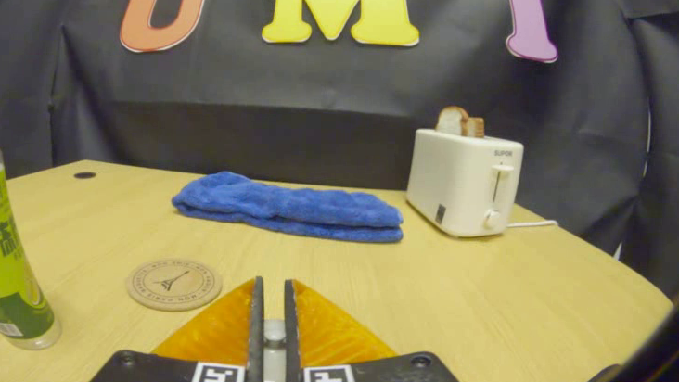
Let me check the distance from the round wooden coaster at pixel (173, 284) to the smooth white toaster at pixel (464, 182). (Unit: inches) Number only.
14.9

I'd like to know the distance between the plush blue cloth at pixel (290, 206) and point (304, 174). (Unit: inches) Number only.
9.3

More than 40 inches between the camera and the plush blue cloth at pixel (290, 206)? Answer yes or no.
no

